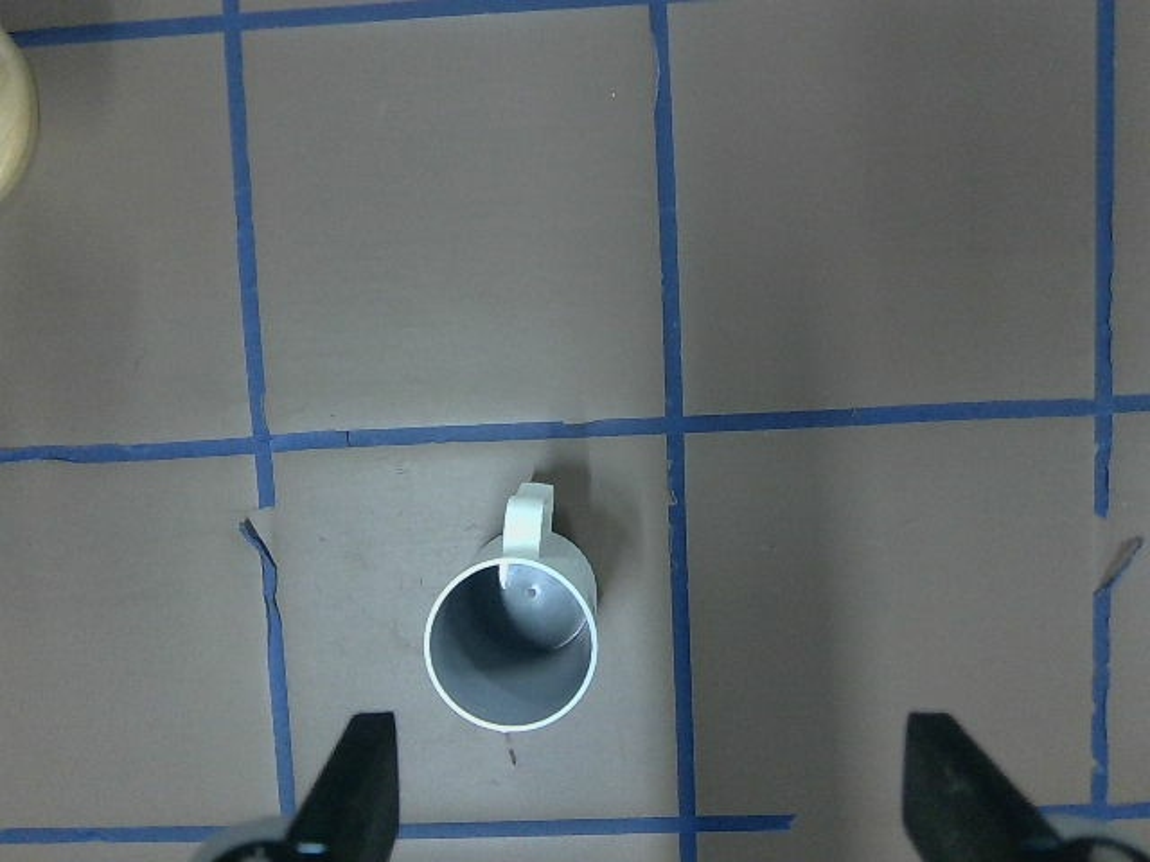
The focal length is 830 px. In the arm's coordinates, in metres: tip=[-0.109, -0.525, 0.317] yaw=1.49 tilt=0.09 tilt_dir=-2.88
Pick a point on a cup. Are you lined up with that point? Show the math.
Cup: at (513, 636)
Where the gripper would land: (623, 516)
Gap right in the picture ≈ -0.066 m
Gap up in the picture ≈ -0.069 m
Picture right, in the arm's axes = (cos(yaw), sin(yaw)) = (cos(1.49), sin(1.49)) = (0.081, 0.997)
Picture up, in the arm's axes = (-sin(yaw), cos(yaw)) = (-0.997, 0.081)
Move = gap right × picture right + gap up × picture up = -0.066 × (0.081, 0.997) + (-0.069) × (-0.997, 0.081) = (0.063, -0.071) m
Target = tip + move = (-0.109, -0.525) + (0.063, -0.071) = (-0.046, -0.596) m
Distance to move = √(0.063² + (-0.071)²) = 0.095 m
Lined up (within 0.02 m)? 0.095 ≥ 0.02, so no
